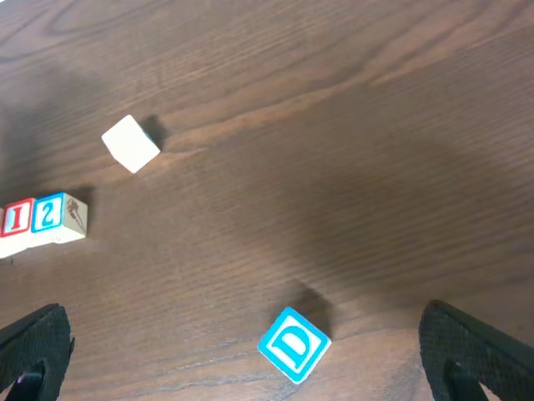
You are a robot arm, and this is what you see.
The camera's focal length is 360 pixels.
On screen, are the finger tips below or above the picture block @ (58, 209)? The finger tips appear below the picture block @ (58, 209) in the 2D image.
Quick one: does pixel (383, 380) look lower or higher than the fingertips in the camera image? In the camera image, pixel (383, 380) appears lower than the fingertips.
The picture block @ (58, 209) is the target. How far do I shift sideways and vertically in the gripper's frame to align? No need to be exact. To center the picture block @ (58, 209) on the tool axis, the gripper moves 14 cm left and 5 cm down.
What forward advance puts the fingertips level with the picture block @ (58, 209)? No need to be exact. Depth-wise, along the approach, the picture block @ (58, 209) lies in front of the fingers by 18 cm.
